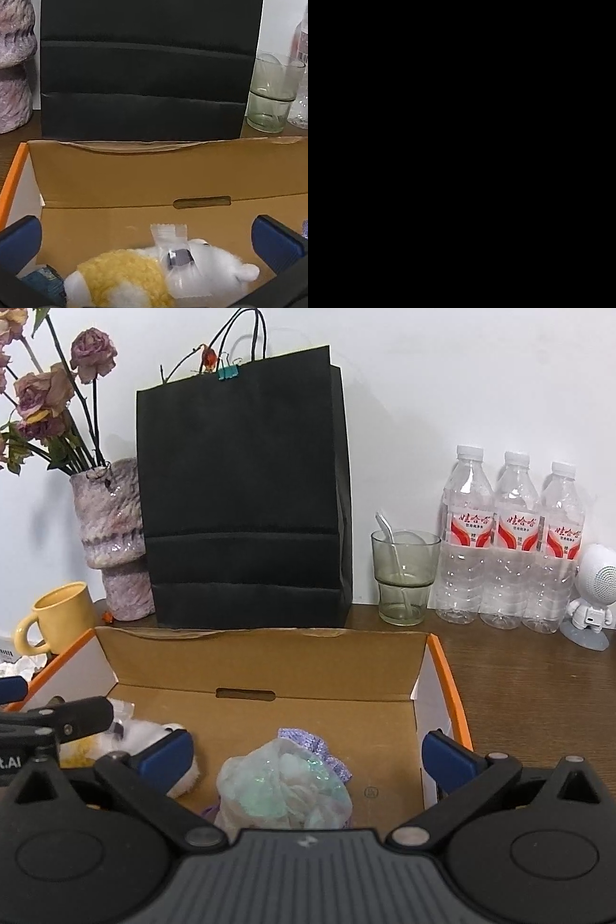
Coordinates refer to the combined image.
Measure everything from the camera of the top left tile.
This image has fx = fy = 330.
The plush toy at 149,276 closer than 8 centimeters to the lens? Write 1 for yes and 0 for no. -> 0
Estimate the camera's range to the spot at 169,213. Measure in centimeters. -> Measured from the camera, the spot at 169,213 is 30.4 centimeters away.
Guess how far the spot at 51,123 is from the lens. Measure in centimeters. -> The distance between the lens and the spot at 51,123 is 39.0 centimeters.
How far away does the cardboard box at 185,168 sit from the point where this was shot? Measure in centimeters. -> Seen from the camera, the cardboard box at 185,168 lies at a depth of 29.5 centimeters.
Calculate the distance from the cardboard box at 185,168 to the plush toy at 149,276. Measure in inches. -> The cardboard box at 185,168 and the plush toy at 149,276 sit about 5.4 inches from each other.
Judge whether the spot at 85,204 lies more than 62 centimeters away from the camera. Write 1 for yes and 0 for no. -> 0
